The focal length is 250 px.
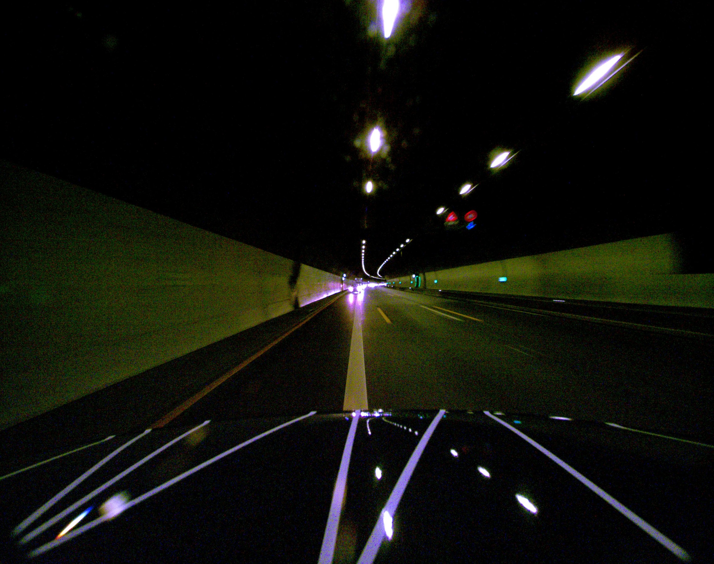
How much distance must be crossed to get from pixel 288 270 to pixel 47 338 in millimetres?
11227

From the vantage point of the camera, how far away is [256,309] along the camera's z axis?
9.91m

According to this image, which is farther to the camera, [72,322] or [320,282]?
[320,282]

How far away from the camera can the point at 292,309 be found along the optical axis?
14.6 metres

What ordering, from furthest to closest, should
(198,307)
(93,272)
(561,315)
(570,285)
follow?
(570,285) → (561,315) → (198,307) → (93,272)

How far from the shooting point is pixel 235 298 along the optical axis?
845 cm

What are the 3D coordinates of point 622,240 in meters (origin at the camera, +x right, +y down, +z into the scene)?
(12.46, -2.07, 11.82)

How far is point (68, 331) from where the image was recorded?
11.8ft

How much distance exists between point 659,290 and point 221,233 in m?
17.0

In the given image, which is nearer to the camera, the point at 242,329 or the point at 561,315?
the point at 242,329

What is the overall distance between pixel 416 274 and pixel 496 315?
46.7 meters

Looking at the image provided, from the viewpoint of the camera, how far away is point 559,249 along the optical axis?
15.6 metres

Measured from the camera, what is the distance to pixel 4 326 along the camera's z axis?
294cm

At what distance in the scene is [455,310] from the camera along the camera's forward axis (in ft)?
43.2

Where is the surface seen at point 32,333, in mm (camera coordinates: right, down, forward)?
(-4143, 616, 3193)

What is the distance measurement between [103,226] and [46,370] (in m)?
2.15

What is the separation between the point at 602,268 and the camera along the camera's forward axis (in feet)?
43.2

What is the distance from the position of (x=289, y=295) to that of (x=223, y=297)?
7.15 metres

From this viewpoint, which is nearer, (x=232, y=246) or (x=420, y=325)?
(x=232, y=246)

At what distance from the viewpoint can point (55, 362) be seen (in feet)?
11.1

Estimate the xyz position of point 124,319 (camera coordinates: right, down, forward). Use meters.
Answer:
(-4.13, 0.61, 4.42)

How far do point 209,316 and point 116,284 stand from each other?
2686mm

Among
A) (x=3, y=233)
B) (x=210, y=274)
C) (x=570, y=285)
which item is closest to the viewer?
(x=3, y=233)
